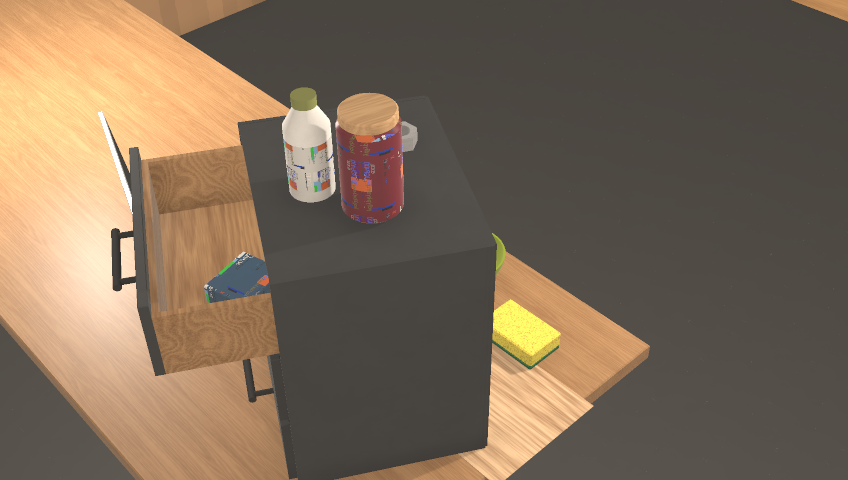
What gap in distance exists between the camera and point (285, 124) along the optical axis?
1.190 meters

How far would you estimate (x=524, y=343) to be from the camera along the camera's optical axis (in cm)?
152.1

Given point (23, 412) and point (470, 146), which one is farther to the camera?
point (470, 146)

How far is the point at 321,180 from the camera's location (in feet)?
4.018

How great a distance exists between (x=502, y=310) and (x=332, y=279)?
48.6 cm

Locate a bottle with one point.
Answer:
(308,148)

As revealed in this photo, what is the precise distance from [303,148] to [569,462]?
1479 mm

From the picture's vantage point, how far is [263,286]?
4.132ft

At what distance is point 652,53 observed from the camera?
3.873 m

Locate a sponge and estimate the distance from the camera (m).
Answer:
(523, 334), 1.535 m

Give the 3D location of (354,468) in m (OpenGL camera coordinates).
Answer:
(-0.093, -0.306, -1.372)

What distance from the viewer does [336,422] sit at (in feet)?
4.277

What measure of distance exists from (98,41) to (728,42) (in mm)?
2529

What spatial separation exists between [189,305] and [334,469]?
296 millimetres

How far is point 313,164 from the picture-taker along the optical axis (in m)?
1.205

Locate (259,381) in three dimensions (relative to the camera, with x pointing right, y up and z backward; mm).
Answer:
(-243, -209, -1513)

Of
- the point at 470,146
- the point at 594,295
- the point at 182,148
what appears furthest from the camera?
the point at 470,146

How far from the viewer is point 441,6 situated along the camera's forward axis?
13.693ft

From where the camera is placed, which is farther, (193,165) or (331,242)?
(193,165)
